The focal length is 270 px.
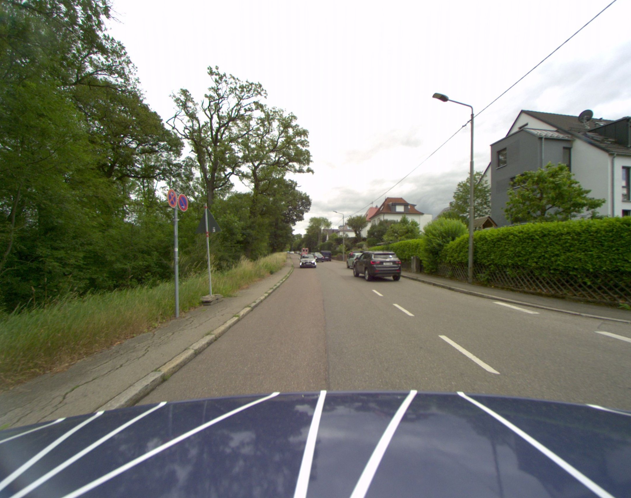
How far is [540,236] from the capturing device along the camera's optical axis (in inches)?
330

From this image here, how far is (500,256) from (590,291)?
2837mm

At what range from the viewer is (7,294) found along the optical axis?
11.3 m

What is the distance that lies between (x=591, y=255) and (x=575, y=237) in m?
0.63

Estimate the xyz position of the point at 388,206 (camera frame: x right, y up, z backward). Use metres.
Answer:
(15.73, 9.07, -57.17)

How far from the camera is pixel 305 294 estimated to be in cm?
1085

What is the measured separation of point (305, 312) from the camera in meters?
7.58

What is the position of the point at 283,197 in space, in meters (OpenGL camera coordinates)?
(-3.69, 6.04, -32.02)

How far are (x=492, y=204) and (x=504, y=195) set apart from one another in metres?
5.34

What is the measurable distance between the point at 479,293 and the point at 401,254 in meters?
11.7

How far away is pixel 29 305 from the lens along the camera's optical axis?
37.4 feet

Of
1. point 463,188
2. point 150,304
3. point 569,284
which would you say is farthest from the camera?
point 463,188

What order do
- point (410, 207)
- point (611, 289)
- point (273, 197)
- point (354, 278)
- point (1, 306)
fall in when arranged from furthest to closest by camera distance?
point (410, 207) > point (273, 197) > point (354, 278) > point (1, 306) > point (611, 289)

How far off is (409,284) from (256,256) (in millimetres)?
36417

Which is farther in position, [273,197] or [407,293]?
[273,197]

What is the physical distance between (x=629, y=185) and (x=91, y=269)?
3589 cm

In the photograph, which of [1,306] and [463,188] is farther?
[463,188]

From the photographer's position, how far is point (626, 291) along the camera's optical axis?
669cm

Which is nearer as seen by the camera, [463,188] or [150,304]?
[150,304]

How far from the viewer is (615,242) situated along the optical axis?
6813 millimetres

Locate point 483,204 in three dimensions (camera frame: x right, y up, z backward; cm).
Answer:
(1538, 407, -2400)

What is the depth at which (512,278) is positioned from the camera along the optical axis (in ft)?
30.9

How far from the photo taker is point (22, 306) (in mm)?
11241
